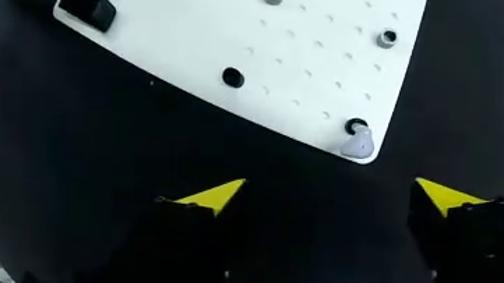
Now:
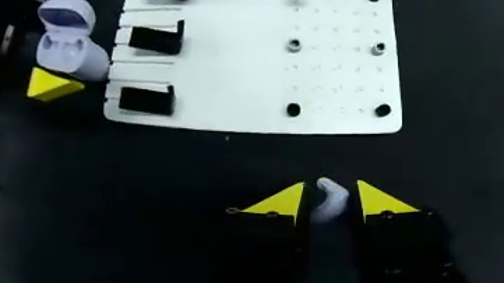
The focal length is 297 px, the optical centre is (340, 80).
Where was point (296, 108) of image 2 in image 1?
[236, 76]
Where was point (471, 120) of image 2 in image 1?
[477, 183]
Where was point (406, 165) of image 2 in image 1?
[364, 212]
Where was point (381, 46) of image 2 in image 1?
[392, 36]
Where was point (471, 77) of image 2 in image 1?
[499, 125]
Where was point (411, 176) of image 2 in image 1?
[364, 228]
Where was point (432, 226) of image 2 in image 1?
on the gripper
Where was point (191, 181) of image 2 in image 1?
[99, 119]
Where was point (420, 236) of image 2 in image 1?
on the gripper
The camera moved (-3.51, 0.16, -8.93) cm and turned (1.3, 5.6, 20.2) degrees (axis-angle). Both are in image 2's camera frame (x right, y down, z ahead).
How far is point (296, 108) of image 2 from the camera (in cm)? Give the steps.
Match in image 1: (236, 76)
Lens distortion: small
Without the rotation = (236, 76) rotated by (-1.3, -5.6, -20.2) degrees = (209, 125)
Disparity in x = 209 − 296 = -87 px
Pixels from centre = 209 − 340 = -131 px
Depth = (focal length × move right − pixels from centre × move ahead) / disparity = (297 × (-3.51) − (-131) × (-8.93)) / (-87) = (-1042.47 − 1169.83) / (-87) = -2212.3 / (-87) = 25.4 cm
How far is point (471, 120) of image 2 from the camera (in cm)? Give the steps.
Match in image 1: (477, 183)
Lens distortion: too large to triangulate
Estimated depth ≈ 29.1 cm
